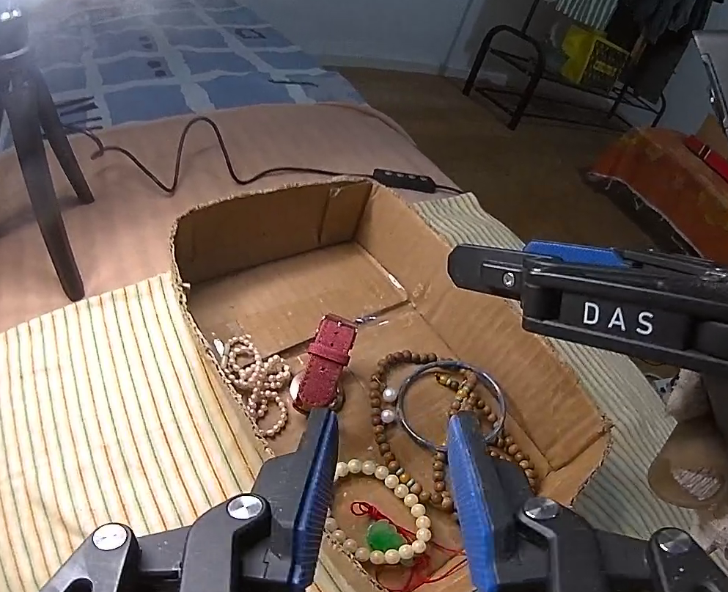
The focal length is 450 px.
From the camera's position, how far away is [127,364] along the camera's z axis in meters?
0.248

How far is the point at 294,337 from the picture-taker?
28.7 cm

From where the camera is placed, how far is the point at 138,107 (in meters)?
0.493

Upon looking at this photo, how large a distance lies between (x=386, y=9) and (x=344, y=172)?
60.21 inches

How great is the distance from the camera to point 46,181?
23.9cm

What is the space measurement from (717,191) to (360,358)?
58.89 inches

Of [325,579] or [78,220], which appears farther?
[78,220]

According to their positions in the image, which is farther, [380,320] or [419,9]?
[419,9]

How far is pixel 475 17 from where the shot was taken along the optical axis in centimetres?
177.5

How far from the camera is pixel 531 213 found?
1201mm

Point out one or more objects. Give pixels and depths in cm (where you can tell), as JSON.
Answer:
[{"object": "brown wooden bead necklace", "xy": [389, 439]}, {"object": "cream bead bracelet", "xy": [396, 491]}, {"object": "silver bangle", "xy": [448, 403]}, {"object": "pearl strand", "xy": [261, 381]}, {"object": "red watch strap", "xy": [327, 359], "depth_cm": 22.2}, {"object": "open cardboard box", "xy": [565, 373], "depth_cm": 25.2}]

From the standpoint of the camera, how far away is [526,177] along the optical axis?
53.88 inches

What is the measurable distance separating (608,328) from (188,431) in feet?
0.708

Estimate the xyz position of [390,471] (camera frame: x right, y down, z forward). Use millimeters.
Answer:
(14, 96, 234)

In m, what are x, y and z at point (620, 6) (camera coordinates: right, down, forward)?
(1.225, -1.434, 1.611)

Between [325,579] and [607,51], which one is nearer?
[325,579]

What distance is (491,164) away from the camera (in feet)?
4.441

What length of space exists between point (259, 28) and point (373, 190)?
30.72 inches
